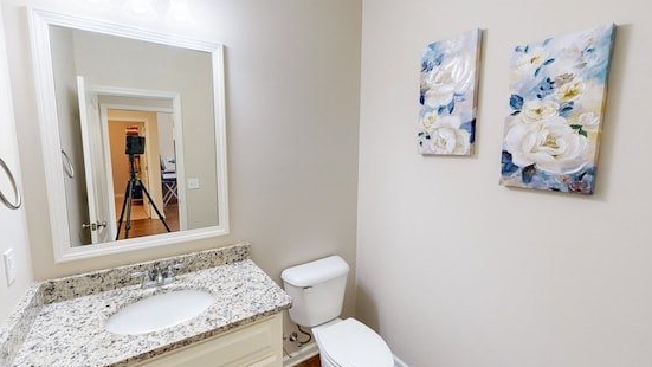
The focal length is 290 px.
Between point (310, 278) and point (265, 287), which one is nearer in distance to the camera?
point (265, 287)

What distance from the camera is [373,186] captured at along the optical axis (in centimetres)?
190

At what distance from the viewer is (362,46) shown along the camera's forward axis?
6.10ft

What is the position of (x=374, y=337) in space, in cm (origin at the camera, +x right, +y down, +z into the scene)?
(24, 79, 153)

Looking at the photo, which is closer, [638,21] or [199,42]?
[638,21]

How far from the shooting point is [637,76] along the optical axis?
0.94m

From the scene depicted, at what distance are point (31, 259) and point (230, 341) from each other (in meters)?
0.83

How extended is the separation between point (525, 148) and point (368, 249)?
110 cm

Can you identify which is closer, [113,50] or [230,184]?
[113,50]

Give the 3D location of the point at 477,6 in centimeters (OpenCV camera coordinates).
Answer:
(66, -78, 130)

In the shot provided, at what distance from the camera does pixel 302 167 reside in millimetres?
1717

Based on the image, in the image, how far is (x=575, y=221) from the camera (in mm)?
1102

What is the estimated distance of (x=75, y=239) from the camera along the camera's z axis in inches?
44.5

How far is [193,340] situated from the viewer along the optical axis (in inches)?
37.1

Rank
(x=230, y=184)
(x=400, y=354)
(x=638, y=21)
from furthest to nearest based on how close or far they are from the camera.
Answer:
(x=400, y=354), (x=230, y=184), (x=638, y=21)

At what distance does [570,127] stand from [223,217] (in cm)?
149

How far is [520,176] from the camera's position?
3.94 feet

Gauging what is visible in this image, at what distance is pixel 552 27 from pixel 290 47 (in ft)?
3.76

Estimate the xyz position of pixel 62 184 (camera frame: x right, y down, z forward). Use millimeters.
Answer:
(-1054, 2, 1089)

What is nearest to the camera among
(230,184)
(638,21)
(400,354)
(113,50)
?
(638,21)

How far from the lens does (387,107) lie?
174 cm

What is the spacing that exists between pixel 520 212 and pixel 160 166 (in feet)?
5.23

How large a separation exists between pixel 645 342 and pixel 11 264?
206 cm
